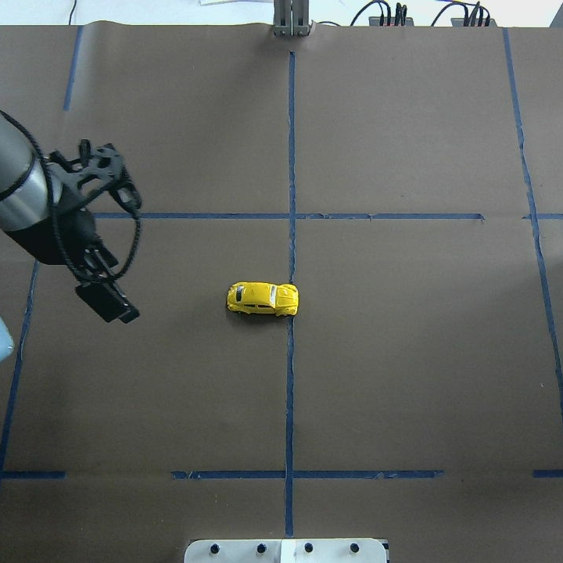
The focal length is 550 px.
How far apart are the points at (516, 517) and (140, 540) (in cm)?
50.5
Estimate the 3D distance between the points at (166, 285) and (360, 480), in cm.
40.8
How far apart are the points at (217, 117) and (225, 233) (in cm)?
22.8
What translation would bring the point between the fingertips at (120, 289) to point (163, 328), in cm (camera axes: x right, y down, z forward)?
1.6, 6.0, 14.5
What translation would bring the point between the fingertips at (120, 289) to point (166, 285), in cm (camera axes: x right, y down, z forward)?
1.6, -0.3, 17.1
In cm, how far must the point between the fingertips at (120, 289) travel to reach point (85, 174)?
18.3
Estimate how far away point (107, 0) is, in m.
1.20
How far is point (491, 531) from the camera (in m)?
0.73
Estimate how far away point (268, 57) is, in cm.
101.8
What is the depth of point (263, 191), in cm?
91.5
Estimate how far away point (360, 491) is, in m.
0.75
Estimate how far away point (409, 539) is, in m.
0.73
